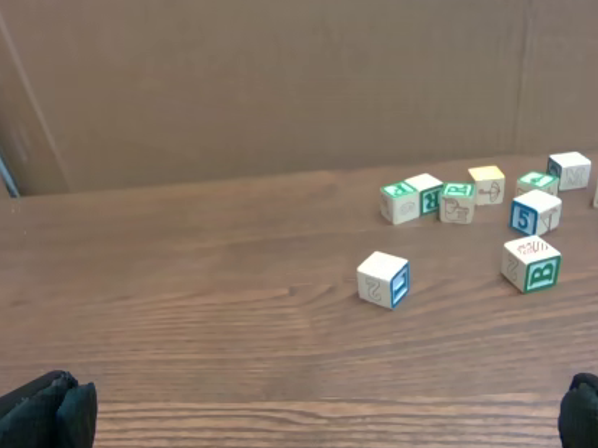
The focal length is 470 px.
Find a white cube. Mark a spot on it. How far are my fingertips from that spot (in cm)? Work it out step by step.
Where the fingertips would meet: pixel (305, 399), depth ≈ 9.5 cm
White cube: pixel (566, 165), depth ≈ 48.2 cm
Ahead = object depth - fingertip depth = 48.2 - 9.5 = 38.7 cm
Right of the fingertips ≈ 26.6 cm
Down from the fingertips ≈ -10.4 cm
Total distance = sqrt(ahead^2 + right^2 + down^2) = sqrt(38.7^2 + 26.6^2 + (-10.4)^2) = 48.1 cm
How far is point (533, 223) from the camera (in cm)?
42.2
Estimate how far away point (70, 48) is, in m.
0.63
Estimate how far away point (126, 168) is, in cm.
71.0
